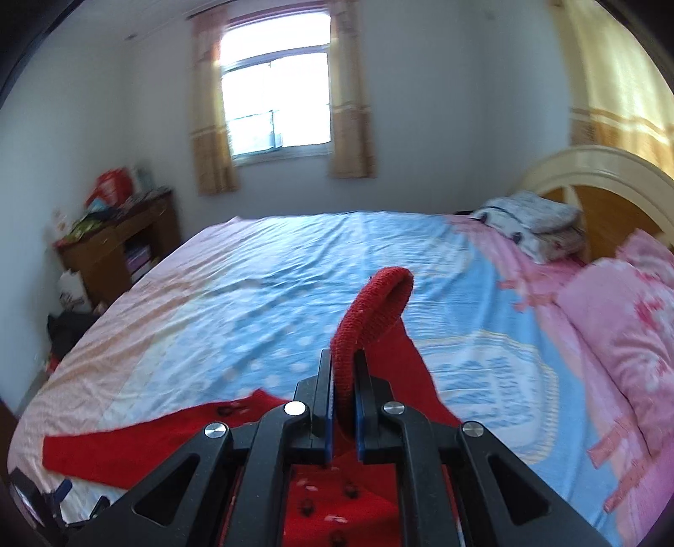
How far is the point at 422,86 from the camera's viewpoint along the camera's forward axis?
148.5 centimetres

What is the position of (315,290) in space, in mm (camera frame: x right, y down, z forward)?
(-66, 2, 702)

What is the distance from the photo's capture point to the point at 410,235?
1034 millimetres

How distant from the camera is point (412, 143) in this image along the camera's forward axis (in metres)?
1.728

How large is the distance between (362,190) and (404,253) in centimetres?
127.3

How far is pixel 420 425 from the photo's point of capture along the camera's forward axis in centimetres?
6.8

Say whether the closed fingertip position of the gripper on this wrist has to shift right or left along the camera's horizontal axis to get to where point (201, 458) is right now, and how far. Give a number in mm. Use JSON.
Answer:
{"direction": "left", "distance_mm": 38}

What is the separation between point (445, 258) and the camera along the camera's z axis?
0.828 metres

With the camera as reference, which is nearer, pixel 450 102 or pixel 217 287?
pixel 217 287

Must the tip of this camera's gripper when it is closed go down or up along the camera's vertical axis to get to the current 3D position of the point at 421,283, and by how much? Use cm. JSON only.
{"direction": "up", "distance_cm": 5.5}

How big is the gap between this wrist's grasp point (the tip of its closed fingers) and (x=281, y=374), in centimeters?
36.8

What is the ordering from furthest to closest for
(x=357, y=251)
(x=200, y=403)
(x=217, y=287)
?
(x=357, y=251) → (x=217, y=287) → (x=200, y=403)

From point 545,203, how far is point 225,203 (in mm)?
2357

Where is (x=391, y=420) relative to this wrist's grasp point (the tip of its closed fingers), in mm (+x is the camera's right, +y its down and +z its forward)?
(15, 4, -57)

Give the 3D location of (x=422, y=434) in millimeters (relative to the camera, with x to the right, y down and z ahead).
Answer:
(24, 42, 64)

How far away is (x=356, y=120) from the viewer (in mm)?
1591

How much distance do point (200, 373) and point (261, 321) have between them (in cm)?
19.5

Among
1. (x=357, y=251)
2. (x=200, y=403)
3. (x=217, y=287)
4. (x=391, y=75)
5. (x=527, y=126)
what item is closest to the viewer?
(x=200, y=403)

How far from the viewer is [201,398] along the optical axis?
398 millimetres

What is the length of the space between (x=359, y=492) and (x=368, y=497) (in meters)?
0.016

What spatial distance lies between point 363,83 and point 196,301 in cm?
183.4

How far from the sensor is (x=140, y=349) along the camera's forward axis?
0.491 meters

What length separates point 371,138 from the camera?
1687 mm

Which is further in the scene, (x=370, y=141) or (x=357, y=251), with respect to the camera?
(x=370, y=141)

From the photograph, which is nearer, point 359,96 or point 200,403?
point 200,403

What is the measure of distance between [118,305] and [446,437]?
100.7cm

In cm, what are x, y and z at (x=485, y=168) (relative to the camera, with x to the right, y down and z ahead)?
(120.3, -100.7, 173.0)
